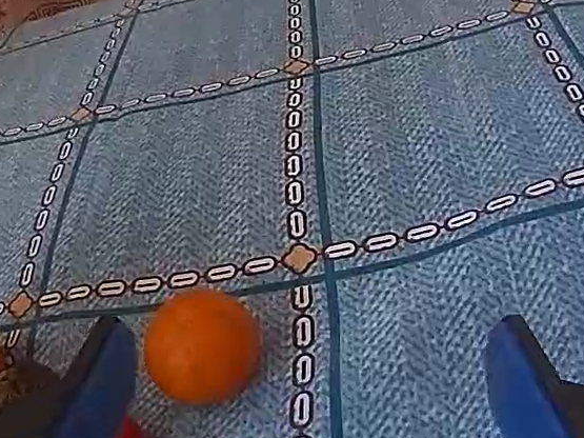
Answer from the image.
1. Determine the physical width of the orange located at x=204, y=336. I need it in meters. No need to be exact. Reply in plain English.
Width-wise, the orange located at x=204, y=336 comes in at 0.04 m.
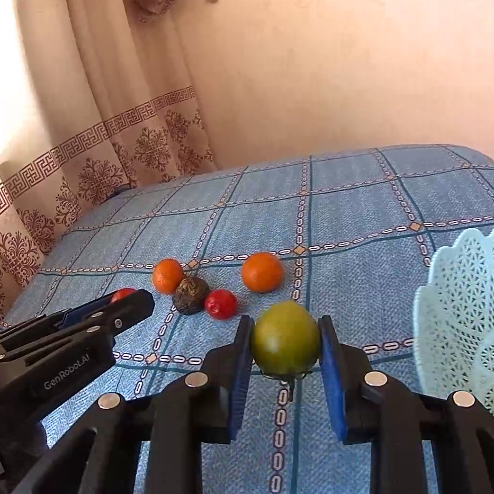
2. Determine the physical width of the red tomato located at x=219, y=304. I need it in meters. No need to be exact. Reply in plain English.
Width-wise, the red tomato located at x=219, y=304 comes in at 0.03 m.
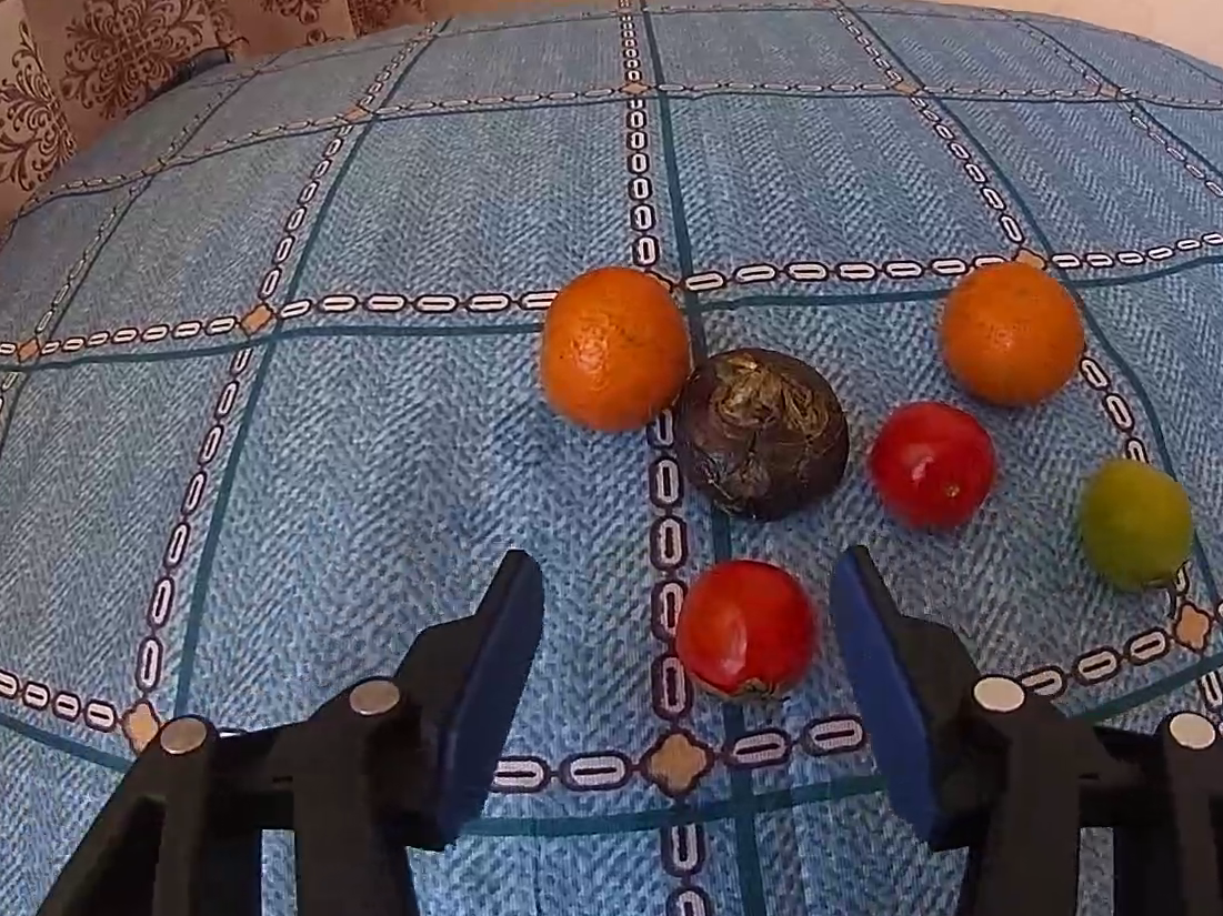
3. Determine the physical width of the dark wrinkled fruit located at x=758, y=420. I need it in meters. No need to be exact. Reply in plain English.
Width-wise, the dark wrinkled fruit located at x=758, y=420 comes in at 0.04 m.
